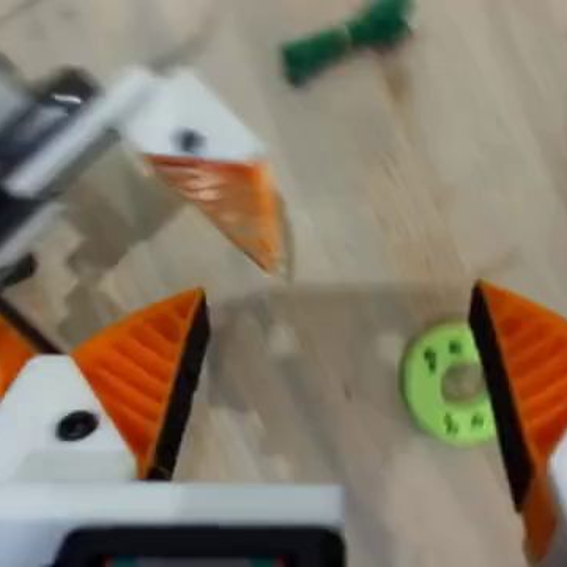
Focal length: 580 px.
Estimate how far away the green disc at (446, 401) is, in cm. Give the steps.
Real size ≈ 8.6 cm
Opposite edges: (430, 330), (457, 445)
Size in the image = √((457 - 430)² + (445 - 330)²) = 118 px
Distance from the camera = focal length × real size / size in the image = 580 × 8.6 / 118 = 42.3 cm
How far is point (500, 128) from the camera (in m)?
0.441
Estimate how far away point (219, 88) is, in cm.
42.6
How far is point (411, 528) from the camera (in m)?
0.436
